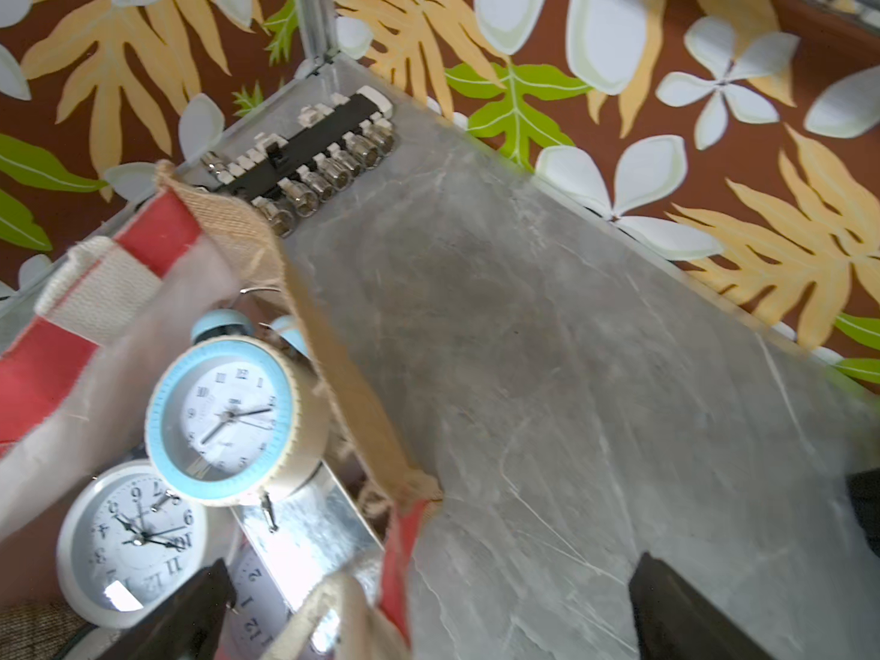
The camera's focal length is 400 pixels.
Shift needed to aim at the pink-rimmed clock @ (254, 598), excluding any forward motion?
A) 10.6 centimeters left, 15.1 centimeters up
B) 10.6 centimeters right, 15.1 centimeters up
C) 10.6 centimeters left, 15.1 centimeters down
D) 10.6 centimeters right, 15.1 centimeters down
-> C
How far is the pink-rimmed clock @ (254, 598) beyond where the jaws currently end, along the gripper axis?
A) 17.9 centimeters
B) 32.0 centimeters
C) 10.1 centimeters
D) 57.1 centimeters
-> C
